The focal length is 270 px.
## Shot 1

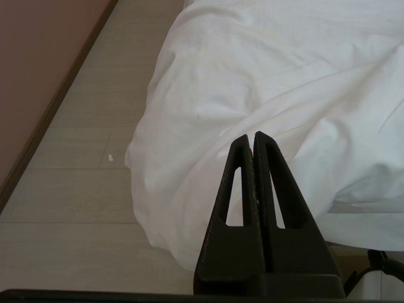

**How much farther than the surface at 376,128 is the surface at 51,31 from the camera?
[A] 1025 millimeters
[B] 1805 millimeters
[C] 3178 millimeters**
A

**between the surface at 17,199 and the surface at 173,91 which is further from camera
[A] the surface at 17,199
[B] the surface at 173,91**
A

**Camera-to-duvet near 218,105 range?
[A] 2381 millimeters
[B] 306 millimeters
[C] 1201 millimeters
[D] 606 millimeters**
B

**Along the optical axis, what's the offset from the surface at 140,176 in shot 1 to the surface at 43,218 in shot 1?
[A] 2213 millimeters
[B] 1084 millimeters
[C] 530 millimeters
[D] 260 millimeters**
C

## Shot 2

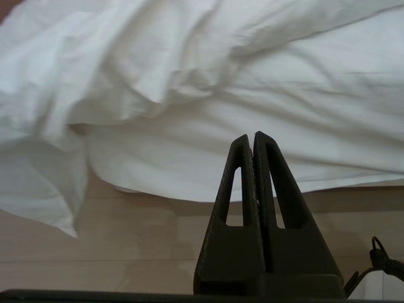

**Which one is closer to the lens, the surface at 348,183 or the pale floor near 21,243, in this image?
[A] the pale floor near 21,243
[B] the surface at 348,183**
B

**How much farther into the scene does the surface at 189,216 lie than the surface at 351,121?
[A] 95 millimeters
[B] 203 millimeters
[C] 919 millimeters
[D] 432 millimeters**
D

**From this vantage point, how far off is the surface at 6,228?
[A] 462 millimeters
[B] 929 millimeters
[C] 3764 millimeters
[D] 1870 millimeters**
B

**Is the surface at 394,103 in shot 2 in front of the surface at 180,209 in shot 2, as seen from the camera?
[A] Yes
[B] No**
A

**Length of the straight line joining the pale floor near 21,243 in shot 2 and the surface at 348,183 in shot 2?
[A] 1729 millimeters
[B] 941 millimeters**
B

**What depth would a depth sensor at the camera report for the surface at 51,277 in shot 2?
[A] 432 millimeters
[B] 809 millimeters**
B

